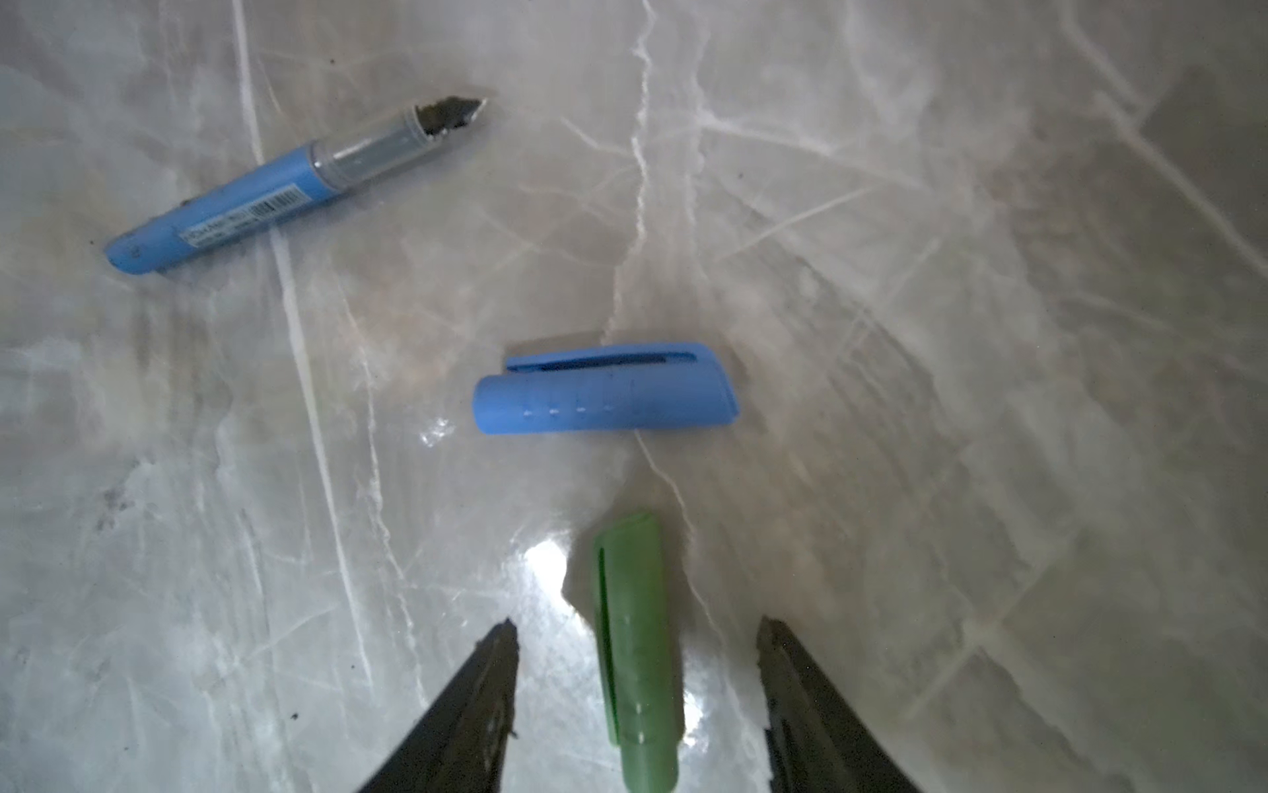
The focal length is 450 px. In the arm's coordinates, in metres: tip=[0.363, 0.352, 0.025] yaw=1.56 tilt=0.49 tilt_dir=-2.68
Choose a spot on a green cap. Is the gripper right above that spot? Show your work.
Green cap: at (636, 638)
Spot straight below the gripper: (631, 640)
Offset right in the image: about 0.001 m
Offset up in the image: about 0.001 m
Image right, in the arm's axes = (cos(yaw), sin(yaw)) = (cos(1.56), sin(1.56)) = (0.011, 1.000)
Image up, in the arm's axes = (-sin(yaw), cos(yaw)) = (-1.000, 0.011)
Move = offset right * image right + offset up * image up = 0.001 * (0.011, 1.000) + 0.001 * (-1.000, 0.011) = (-0.001, 0.001) m
New position = tip + move = (0.363, 0.352) + (-0.001, 0.001) = (0.362, 0.353) m
Distance to move = sqrt((-0.001)^2 + 0.001^2) = 0.001 m
Lined up (within 0.02 m)? 0.001 < 0.02, so yes
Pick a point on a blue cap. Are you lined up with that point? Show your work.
Blue cap: at (603, 387)
Spot straight below the gripper: (631, 640)
Offset right in the image: about -0.006 m
Offset up in the image: about 0.052 m
Image right, in the arm's axes = (cos(yaw), sin(yaw)) = (cos(1.56), sin(1.56)) = (0.011, 1.000)
Image up, in the arm's axes = (-sin(yaw), cos(yaw)) = (-1.000, 0.011)
Move = offset right * image right + offset up * image up = -0.006 * (0.011, 1.000) + 0.052 * (-1.000, 0.011) = (-0.052, -0.005) m
New position = tip + move = (0.363, 0.352) + (-0.052, -0.005) = (0.311, 0.347) m
Distance to move = sqrt((-0.052)^2 + (-0.005)^2) = 0.052 m
Lined up (within 0.02 m)? 0.052 >= 0.02, so no
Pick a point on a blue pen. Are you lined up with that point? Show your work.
Blue pen: at (275, 195)
Spot straight below the gripper: (631, 640)
Offset right in the image: about -0.091 m
Offset up in the image: about 0.097 m
Image right, in the arm's axes = (cos(yaw), sin(yaw)) = (cos(1.56), sin(1.56)) = (0.011, 1.000)
Image up, in the arm's axes = (-sin(yaw), cos(yaw)) = (-1.000, 0.011)
Move = offset right * image right + offset up * image up = -0.091 * (0.011, 1.000) + 0.097 * (-1.000, 0.011) = (-0.098, -0.090) m
New position = tip + move = (0.363, 0.352) + (-0.098, -0.090) = (0.265, 0.262) m
Distance to move = sqrt((-0.098)^2 + (-0.090)^2) = 0.133 m
Lined up (within 0.02 m)? 0.133 >= 0.02, so no
